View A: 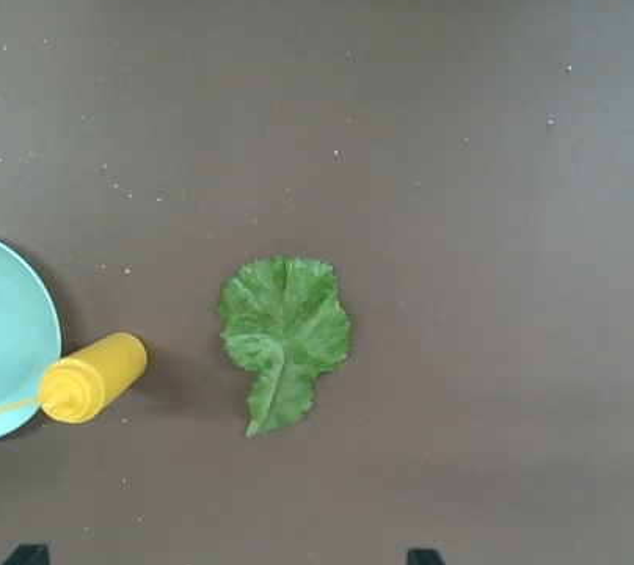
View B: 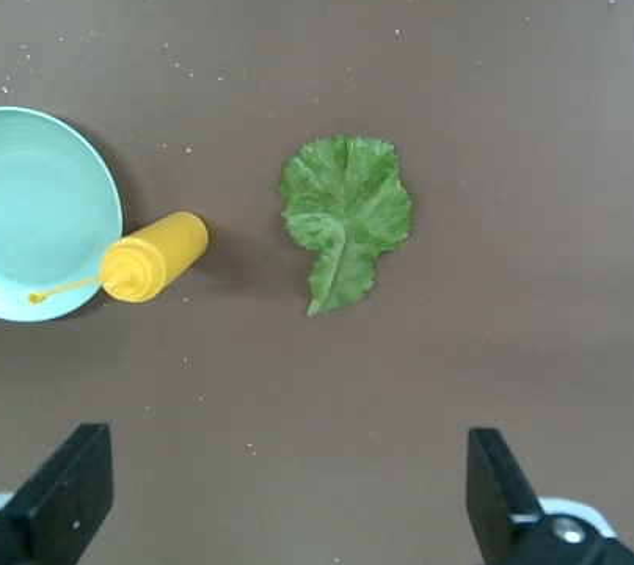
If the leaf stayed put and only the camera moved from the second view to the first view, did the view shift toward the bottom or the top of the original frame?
the top
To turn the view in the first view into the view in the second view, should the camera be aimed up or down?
down
